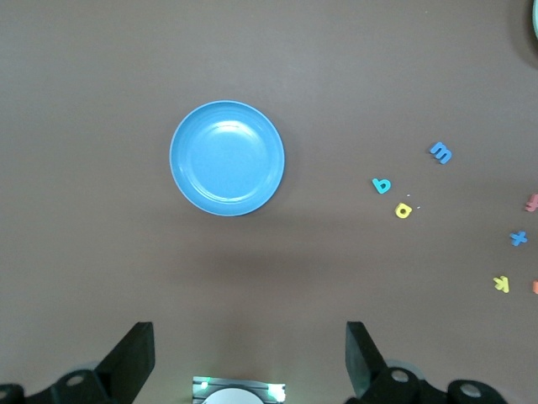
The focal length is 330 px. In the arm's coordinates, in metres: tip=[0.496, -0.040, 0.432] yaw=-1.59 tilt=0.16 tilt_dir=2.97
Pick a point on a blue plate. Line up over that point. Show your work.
Blue plate: pixel (227, 149)
Where the gripper would land: (271, 182)
Error right in the picture ≈ -0.076 m
Error up in the picture ≈ 0.059 m
Picture right, in the arm's axes = (cos(yaw), sin(yaw)) = (cos(-1.59), sin(-1.59)) = (-0.019, -1.000)
Picture up, in the arm's axes = (-sin(yaw), cos(yaw)) = (1.000, -0.019)
Move = error right · picture right + error up · picture up = -0.076 · (-0.019, -1.000) + 0.059 · (1.000, -0.019) = (0.060, 0.075) m
Goal = tip + move = (0.496, -0.040) + (0.060, 0.075) = (0.556, 0.035) m
Distance to move = √(0.060² + 0.075²) = 0.096 m
Lined up already (within 0.02 m)? 0.096 ≥ 0.02, so no
